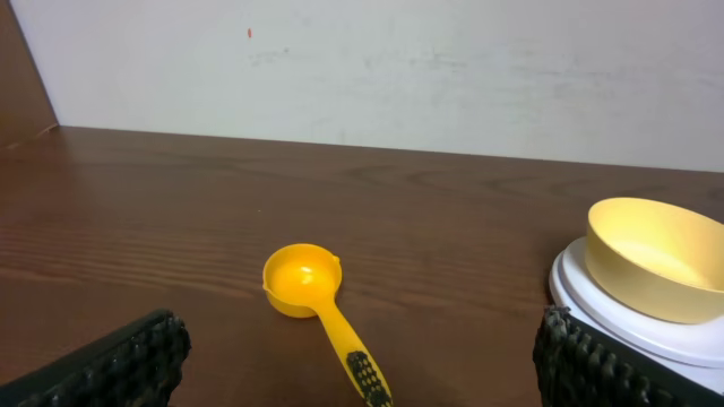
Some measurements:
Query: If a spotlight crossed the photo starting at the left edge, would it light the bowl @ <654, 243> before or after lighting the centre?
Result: after
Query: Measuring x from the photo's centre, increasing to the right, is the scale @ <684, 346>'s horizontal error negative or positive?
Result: positive
